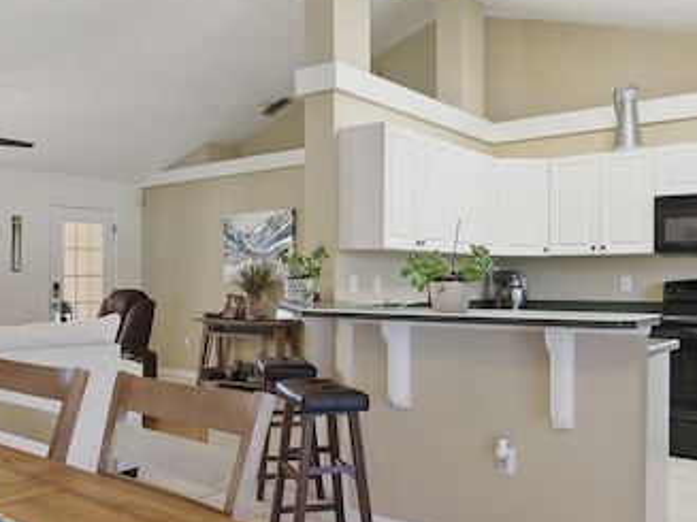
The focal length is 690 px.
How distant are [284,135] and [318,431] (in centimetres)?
497

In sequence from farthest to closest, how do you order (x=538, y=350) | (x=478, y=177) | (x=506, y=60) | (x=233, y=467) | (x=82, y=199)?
1. (x=82, y=199)
2. (x=506, y=60)
3. (x=478, y=177)
4. (x=538, y=350)
5. (x=233, y=467)

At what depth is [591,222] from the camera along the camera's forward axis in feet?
18.5

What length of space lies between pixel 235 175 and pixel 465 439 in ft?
17.6

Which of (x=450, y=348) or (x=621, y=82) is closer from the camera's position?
(x=450, y=348)

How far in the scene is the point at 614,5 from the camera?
17.4ft

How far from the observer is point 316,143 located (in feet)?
14.1

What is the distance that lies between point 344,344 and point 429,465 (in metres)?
0.72

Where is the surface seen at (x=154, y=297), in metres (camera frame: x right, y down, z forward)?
(-2.45, 0.46, 8.44)

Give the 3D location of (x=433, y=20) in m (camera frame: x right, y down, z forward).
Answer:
(0.77, -2.29, 6.96)

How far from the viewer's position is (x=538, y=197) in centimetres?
579

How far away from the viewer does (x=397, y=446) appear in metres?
3.23

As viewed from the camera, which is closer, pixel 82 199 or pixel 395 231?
pixel 395 231

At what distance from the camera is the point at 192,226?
8.13m

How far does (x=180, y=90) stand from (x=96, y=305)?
291 cm

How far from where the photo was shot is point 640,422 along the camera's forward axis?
2.71 metres

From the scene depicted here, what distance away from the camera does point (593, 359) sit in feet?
9.27

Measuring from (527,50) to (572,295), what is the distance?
216 cm

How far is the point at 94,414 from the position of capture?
3533mm

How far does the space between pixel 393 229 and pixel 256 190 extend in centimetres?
363

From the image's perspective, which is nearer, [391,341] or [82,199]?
[391,341]

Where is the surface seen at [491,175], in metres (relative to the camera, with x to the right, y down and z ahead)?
(1.07, -0.65, 5.61)

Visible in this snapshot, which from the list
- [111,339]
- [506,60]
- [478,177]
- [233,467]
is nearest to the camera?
[233,467]
